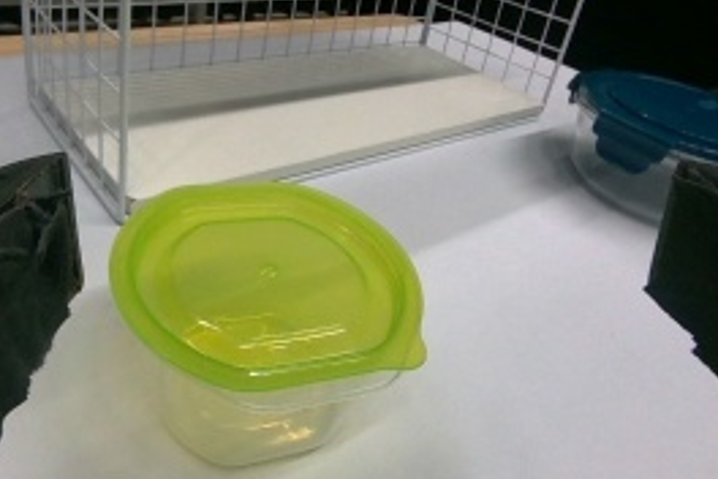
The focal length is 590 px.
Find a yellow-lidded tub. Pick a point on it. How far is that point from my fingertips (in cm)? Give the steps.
Where the fingertips would meet: pixel (360, 197), depth ≈ 11.4 cm
Yellow-lidded tub: pixel (265, 314), depth ≈ 18.9 cm
Forward = object depth - fingertip depth = 18.9 - 11.4 = 7.5 cm
Right of the fingertips ≈ -2.4 cm
Down from the fingertips ≈ 4.2 cm
Distance = √(forward² + right² + down²) = √(7.5² + (-2.4)² + 4.2²) = 8.9 cm
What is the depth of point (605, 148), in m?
0.413
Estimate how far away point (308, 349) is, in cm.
17.8
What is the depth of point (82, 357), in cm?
23.2
